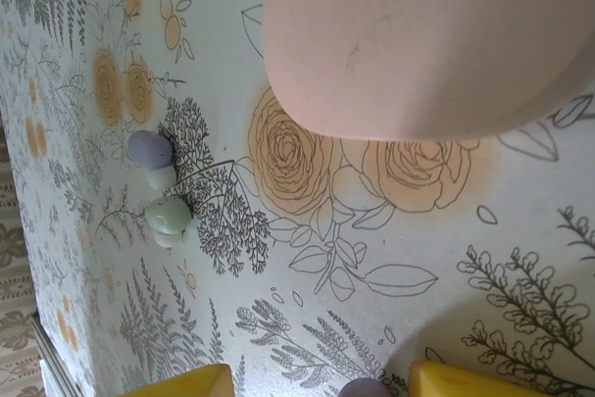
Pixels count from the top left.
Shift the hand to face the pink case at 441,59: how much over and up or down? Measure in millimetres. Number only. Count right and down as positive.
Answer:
16, -71
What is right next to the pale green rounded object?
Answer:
a purple rounded object
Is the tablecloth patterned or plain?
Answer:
Patterned
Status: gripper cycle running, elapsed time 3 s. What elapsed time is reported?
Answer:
The reported elapsed time is 3 s.
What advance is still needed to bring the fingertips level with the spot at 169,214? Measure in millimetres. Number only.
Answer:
74
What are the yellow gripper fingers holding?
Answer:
nothing clearly visible
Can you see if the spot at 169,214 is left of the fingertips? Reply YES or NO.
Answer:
YES.
